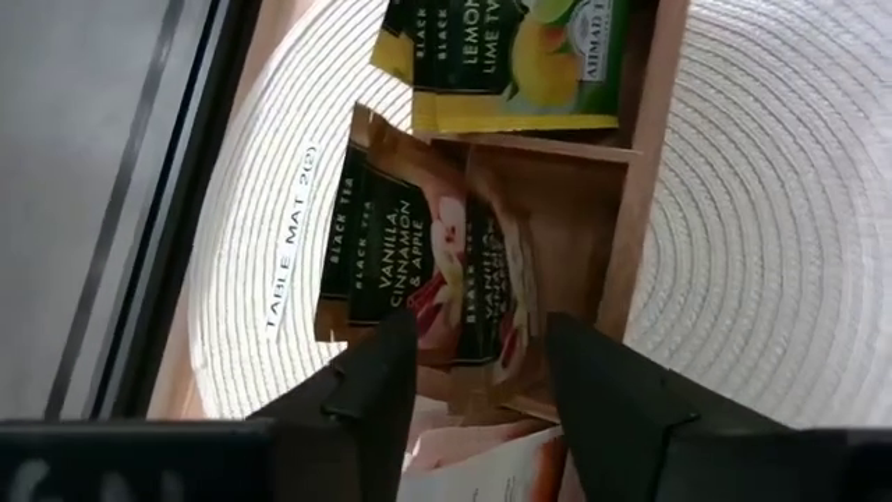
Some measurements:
tool-frame up/down offset to the tan sachet near <404, 258> (m) = 0.011 up
horizontal and vertical gripper correction for the yellow sachet near <509, 63> (m) = 0.008 right; 0.064 up
gripper tip distance to the wooden box near <634, 209> (m) = 0.056
